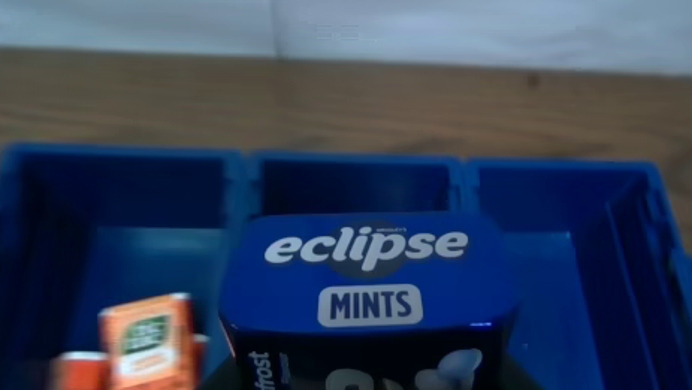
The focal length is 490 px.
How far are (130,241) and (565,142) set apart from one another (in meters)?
0.28

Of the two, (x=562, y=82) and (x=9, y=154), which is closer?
(x=9, y=154)

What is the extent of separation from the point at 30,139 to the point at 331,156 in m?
0.21

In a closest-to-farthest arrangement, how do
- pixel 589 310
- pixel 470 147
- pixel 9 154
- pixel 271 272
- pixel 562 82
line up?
1. pixel 271 272
2. pixel 9 154
3. pixel 589 310
4. pixel 470 147
5. pixel 562 82

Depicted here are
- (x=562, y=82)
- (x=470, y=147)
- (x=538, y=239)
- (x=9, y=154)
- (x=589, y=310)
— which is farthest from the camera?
(x=562, y=82)

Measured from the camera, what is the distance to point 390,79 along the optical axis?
1.144ft

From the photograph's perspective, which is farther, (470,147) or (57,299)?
(470,147)

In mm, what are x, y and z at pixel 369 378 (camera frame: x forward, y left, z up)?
(64, -3, -24)

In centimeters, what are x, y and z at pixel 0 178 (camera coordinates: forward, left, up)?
(20.7, 13.9, 0.7)

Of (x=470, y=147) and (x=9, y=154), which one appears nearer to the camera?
(x=9, y=154)

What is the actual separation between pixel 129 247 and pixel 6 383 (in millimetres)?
89

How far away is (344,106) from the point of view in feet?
1.10

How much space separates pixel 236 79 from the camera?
0.34 meters

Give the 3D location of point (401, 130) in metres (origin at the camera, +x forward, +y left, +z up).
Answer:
(0.330, -0.038, 0.044)

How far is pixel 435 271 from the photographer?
66mm

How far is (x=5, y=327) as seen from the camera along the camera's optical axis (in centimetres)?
20.2

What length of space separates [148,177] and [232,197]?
5.0cm

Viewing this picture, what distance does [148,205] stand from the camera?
10.22 inches

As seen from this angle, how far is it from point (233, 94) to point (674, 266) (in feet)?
0.90

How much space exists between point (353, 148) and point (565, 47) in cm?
16.9

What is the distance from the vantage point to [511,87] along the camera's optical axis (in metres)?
0.35

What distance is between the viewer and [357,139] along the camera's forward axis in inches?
12.79

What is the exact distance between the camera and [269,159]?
0.745ft
